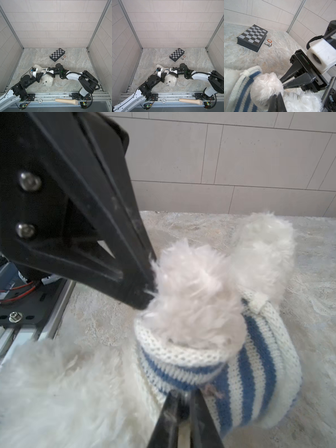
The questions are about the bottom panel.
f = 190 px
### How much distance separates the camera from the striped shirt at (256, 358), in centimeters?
10.2 centimeters

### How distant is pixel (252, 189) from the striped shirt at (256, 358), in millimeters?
561 millimeters

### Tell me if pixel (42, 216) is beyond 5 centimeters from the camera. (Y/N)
Y

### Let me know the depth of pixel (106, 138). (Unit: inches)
3.6 inches

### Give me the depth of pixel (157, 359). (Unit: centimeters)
7.3 centimeters

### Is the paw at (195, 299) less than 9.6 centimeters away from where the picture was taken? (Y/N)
Y

